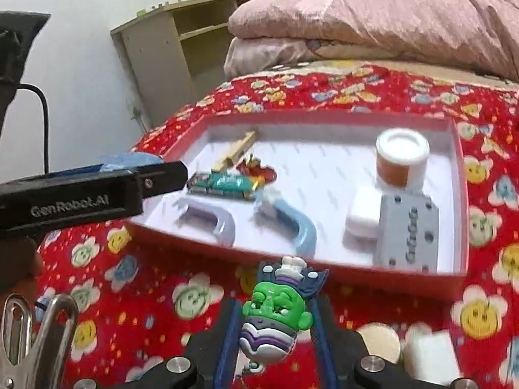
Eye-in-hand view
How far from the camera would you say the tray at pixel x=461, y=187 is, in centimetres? 20.7 cm
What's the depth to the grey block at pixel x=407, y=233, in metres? 0.194 m
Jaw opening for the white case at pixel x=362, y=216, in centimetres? 2.2 cm
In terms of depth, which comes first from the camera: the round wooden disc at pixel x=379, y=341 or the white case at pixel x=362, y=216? the round wooden disc
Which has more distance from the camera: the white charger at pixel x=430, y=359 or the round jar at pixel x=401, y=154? the round jar
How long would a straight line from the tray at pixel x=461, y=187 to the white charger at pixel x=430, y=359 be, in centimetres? 13.4 cm
